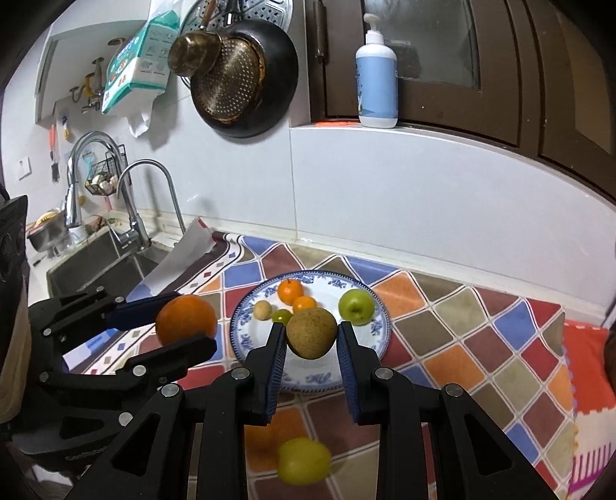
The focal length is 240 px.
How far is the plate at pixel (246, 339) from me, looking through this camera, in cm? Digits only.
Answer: 29.5
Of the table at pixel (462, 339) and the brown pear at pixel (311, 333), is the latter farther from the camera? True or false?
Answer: false
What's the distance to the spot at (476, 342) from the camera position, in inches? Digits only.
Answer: 10.5
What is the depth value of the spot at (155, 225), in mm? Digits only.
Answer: 639
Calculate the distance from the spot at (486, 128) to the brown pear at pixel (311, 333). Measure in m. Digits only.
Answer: 0.391
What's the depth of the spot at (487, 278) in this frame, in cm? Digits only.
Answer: 30.7
